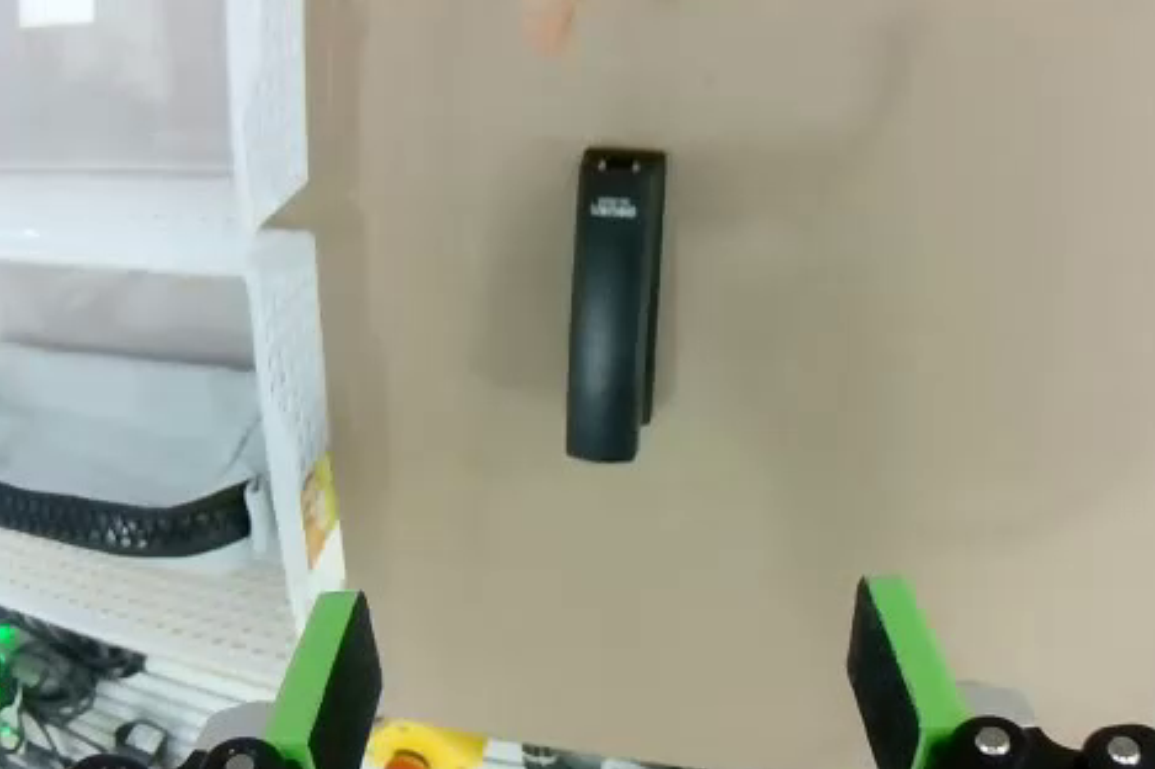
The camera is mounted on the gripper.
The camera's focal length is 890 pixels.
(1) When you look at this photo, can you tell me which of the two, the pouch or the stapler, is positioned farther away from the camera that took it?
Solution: The pouch
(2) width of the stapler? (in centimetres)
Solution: 3.3cm
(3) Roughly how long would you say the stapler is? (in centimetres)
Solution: 12.1cm
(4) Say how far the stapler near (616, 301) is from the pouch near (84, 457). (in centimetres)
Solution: 27.1cm
